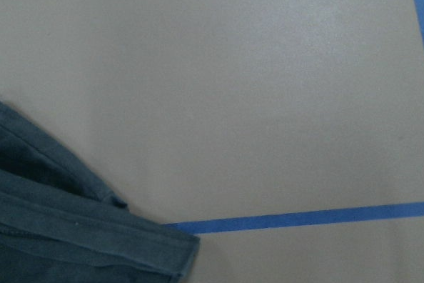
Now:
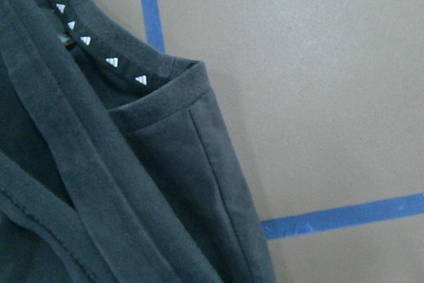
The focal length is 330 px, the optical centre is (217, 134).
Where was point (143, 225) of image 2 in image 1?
out of view
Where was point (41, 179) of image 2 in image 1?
out of view
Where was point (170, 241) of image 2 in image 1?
out of view
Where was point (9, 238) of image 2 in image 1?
out of view
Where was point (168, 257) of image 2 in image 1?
out of view
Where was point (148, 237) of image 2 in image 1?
out of view
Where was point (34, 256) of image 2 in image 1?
out of view
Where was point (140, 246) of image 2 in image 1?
out of view
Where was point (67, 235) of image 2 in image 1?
out of view
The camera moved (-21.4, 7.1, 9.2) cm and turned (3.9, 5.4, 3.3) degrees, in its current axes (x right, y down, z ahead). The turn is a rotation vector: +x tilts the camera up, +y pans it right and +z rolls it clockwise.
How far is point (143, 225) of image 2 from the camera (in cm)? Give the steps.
In image 1: out of view, so can't triangulate
Depth ≈ 14.9 cm
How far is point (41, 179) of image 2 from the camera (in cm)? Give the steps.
In image 1: out of view, so can't triangulate
Depth ≈ 16.9 cm
